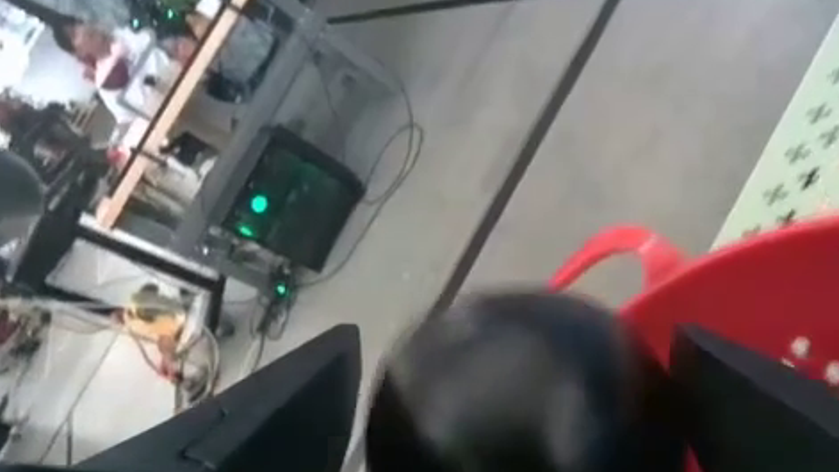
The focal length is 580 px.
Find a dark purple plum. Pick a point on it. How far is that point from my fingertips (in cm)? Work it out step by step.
Where the fingertips would meet: at (527, 351), depth ≈ 11.0 cm
Dark purple plum: at (517, 439), depth ≈ 8.1 cm
Forward = object depth − fingertip depth = 8.1 − 11.0 = -2.9 cm
Right of the fingertips ≈ -0.4 cm
Down from the fingertips ≈ 0.7 cm
Total distance = √(forward² + right² + down²) = √((-2.9)² + (-0.4)² + 0.7²) = 3.0 cm
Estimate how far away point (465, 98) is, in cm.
254.6
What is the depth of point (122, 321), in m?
3.321
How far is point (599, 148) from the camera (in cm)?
182.0
